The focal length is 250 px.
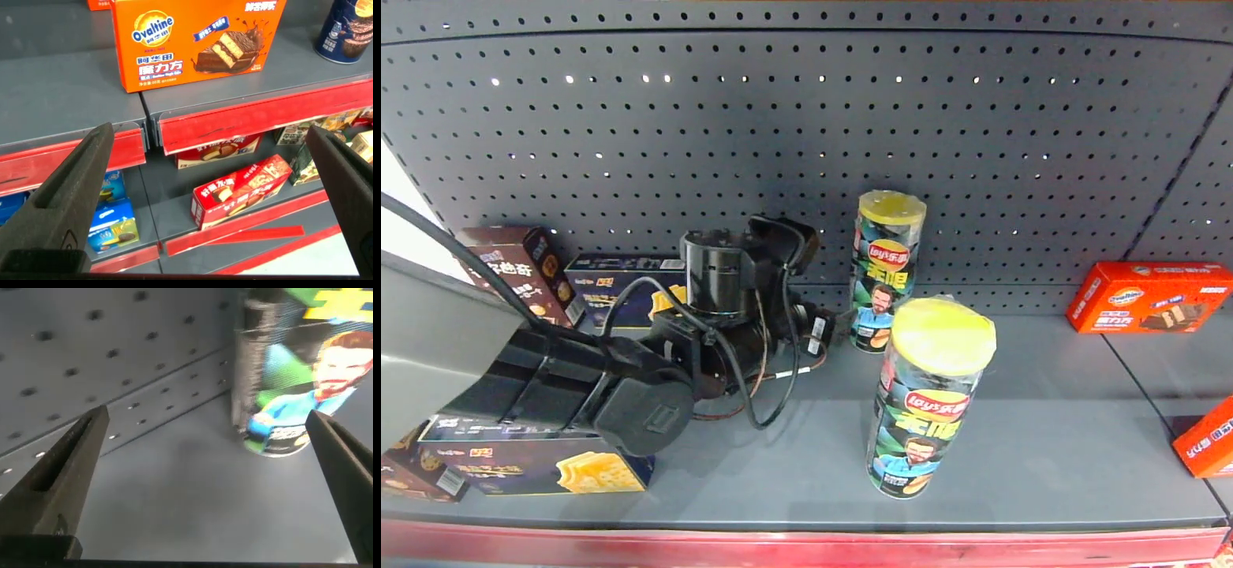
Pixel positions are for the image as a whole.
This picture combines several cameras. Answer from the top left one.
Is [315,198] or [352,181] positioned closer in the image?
[352,181]

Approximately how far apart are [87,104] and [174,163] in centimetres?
45.4

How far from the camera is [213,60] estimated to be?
279 millimetres

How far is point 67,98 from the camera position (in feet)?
0.90

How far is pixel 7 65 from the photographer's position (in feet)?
0.99

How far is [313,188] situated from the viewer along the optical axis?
66.9 cm

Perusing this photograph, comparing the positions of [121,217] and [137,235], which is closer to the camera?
[121,217]

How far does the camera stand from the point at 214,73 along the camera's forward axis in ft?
0.96

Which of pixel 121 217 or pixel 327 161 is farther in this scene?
pixel 121 217

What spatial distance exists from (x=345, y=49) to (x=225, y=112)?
193 mm

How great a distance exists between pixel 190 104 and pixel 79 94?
12.0 cm

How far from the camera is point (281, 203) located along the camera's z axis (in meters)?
0.64

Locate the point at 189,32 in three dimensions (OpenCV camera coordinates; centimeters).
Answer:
(0.3, -10.4, 24.3)

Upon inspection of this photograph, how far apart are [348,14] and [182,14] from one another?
210mm

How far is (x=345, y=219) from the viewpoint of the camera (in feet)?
0.30

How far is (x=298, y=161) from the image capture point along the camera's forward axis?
2.194ft

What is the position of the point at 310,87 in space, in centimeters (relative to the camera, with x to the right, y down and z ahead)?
(15.2, -6.4, 30.4)

